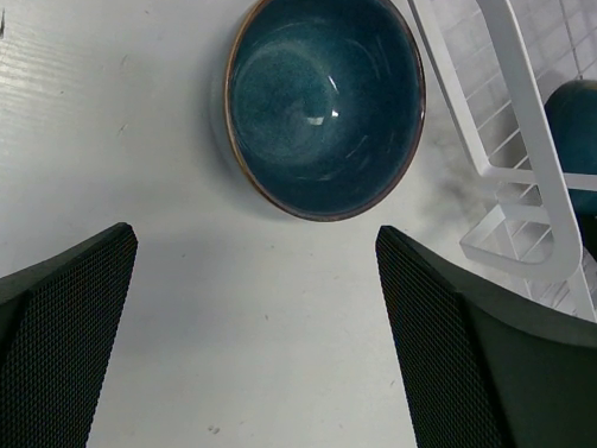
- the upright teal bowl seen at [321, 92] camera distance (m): 0.330
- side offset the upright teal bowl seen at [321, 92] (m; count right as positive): 0.038
